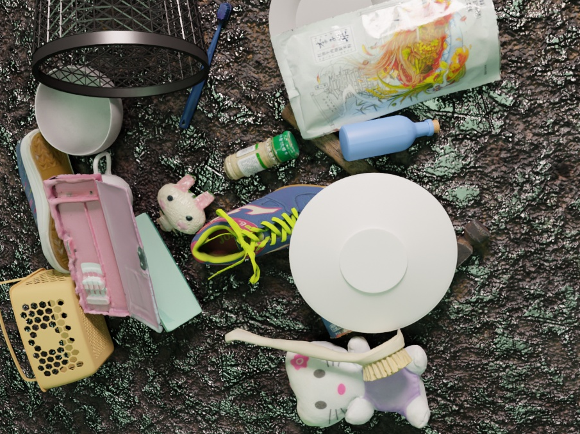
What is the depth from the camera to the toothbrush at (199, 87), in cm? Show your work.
Edge pixels: (227, 2), (183, 129)
Actual size parallel to the image plane ≈ 19.5 cm
Size in pixels = sqrt((227 - 183)^2 + (129 - 2)^2) = 134 px
Focal length ≈ 590 px
Depth = focal length * actual size / size in pixels = 590 * 19.5 / 134 = 85.9 cm
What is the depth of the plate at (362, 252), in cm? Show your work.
Edge pixels: (288, 252), (457, 252)
Actual size parallel to the image plane ≈ 23.0 cm
Size in pixels = 457 - 288 = 169 px
Depth = focal length * actual size / size in pixels = 590 * 23.0 / 169 = 80.3 cm
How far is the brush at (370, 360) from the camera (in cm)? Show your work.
Edge pixels: (224, 340), (404, 342)
Actual size parallel to the image plane ≈ 25.7 cm
Size in pixels = sqrt((404 - 224)^2 + (342 - 340)^2) = 180 px
Depth = focal length * actual size / size in pixels = 590 * 25.7 / 180 = 84.2 cm
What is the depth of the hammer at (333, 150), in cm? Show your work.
Edge pixels: (287, 103), (470, 256)
Actual size parallel to the image plane ≈ 33.7 cm
Size in pixels = sqrt((470 - 287)^2 + (256 - 103)^2) = 239 px
Depth = focal length * actual size / size in pixels = 590 * 33.7 / 239 = 83.2 cm
